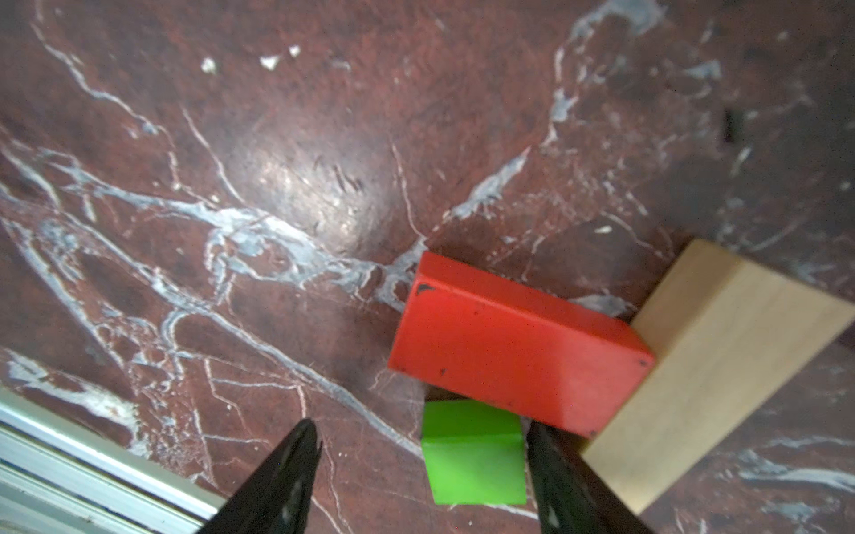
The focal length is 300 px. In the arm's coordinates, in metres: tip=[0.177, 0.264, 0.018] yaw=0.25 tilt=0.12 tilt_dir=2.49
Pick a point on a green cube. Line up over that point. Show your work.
Green cube: pixel (472, 453)
Going straight down, the gripper lands at: (422, 433)
Error right in the image ≈ 0.016 m
Error up in the image ≈ -0.003 m
Image right, in the arm's axes = (cos(yaw), sin(yaw)) = (cos(0.25), sin(0.25)) = (0.969, 0.247)
Image up, in the arm's axes = (-sin(yaw), cos(yaw)) = (-0.247, 0.969)
Move = error right × image right + error up × image up = 0.016 × (0.969, 0.247) + (-0.003) × (-0.247, 0.969) = (0.016, 0.001) m
Goal = tip + move = (0.177, 0.264) + (0.016, 0.001) = (0.193, 0.265) m
Distance to move = √(0.016² + 0.001²) = 0.016 m
Lined up to begin with (within 0.02 m)? 0.016 < 0.02, so yes
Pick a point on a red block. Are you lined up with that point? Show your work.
Red block: pixel (513, 341)
Going straight down, the gripper lands at: (422, 433)
Error right in the image ≈ 0.023 m
Error up in the image ≈ 0.037 m
Image right, in the arm's axes = (cos(yaw), sin(yaw)) = (cos(0.25), sin(0.25)) = (0.969, 0.247)
Image up, in the arm's axes = (-sin(yaw), cos(yaw)) = (-0.247, 0.969)
Move = error right × image right + error up × image up = 0.023 × (0.969, 0.247) + 0.037 × (-0.247, 0.969) = (0.013, 0.042) m
Goal = tip + move = (0.177, 0.264) + (0.013, 0.042) = (0.190, 0.306) m
Distance to move = √(0.013² + 0.042²) = 0.044 m
Lined up (within 0.02 m)? 0.044 ≥ 0.02, so no
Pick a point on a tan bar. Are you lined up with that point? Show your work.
Tan bar: pixel (722, 361)
Going straight down, the gripper lands at: (422, 433)
Error right in the image ≈ 0.071 m
Error up in the image ≈ 0.036 m
Image right, in the arm's axes = (cos(yaw), sin(yaw)) = (cos(0.25), sin(0.25)) = (0.969, 0.247)
Image up, in the arm's axes = (-sin(yaw), cos(yaw)) = (-0.247, 0.969)
Move = error right × image right + error up × image up = 0.071 × (0.969, 0.247) + 0.036 × (-0.247, 0.969) = (0.060, 0.052) m
Goal = tip + move = (0.177, 0.264) + (0.060, 0.052) = (0.237, 0.316) m
Distance to move = √(0.060² + 0.052²) = 0.079 m
Lined up (within 0.02 m)? 0.079 ≥ 0.02, so no
